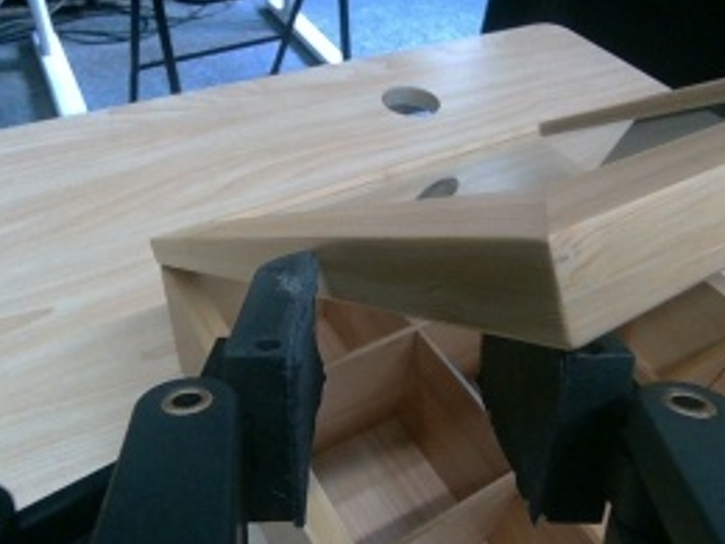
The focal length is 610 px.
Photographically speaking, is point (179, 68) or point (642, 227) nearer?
point (642, 227)

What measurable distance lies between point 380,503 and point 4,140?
1.229 ft

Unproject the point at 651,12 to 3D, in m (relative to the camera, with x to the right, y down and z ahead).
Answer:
(0.445, -0.400, 0.949)

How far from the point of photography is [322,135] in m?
0.475

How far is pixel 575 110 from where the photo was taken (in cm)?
53.6

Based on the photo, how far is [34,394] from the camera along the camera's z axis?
291 mm

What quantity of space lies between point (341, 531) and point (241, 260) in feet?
0.291

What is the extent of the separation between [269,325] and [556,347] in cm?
3.8

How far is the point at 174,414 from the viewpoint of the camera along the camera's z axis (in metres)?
0.068

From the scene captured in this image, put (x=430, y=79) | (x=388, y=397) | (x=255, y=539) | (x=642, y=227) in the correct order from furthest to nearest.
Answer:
(x=430, y=79)
(x=388, y=397)
(x=255, y=539)
(x=642, y=227)

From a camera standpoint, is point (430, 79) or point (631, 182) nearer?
point (631, 182)

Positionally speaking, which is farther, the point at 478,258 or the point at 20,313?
the point at 20,313

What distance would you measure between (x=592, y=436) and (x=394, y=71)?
52.6cm

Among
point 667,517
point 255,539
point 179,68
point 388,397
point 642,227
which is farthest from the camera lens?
point 179,68

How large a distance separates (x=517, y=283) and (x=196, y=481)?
46 millimetres

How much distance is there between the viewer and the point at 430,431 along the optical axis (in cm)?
26.7

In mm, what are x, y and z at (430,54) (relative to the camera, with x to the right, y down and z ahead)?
(66, -211, 592)

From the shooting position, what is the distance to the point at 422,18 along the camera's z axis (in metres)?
2.174

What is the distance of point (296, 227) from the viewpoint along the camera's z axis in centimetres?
15.6

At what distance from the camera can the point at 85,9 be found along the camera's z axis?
192.8cm

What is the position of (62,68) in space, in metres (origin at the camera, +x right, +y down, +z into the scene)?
(-0.815, -0.554, 1.628)

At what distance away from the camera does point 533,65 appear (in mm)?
591

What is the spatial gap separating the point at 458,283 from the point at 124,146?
1.351 feet
